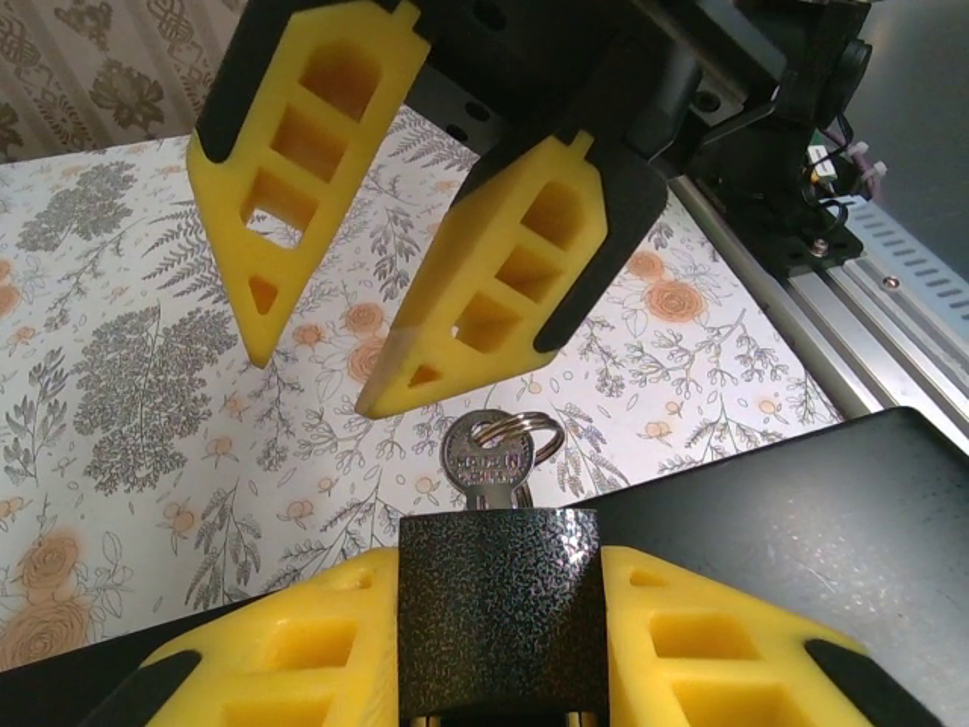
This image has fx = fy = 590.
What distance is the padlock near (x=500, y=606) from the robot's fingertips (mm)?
11 millimetres
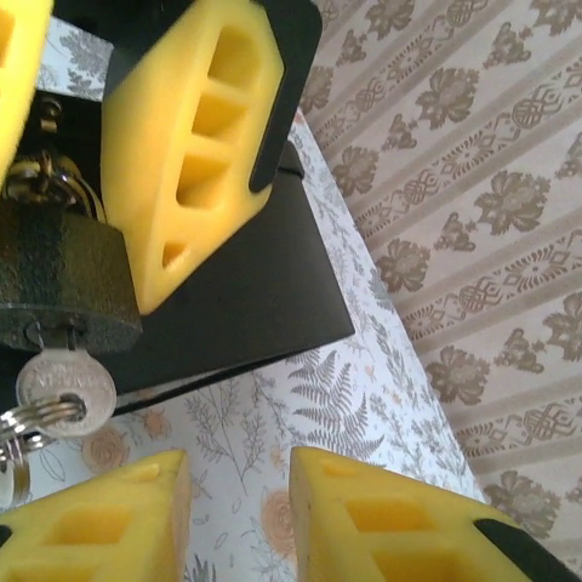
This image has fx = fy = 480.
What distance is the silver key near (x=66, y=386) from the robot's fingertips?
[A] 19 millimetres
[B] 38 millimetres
B
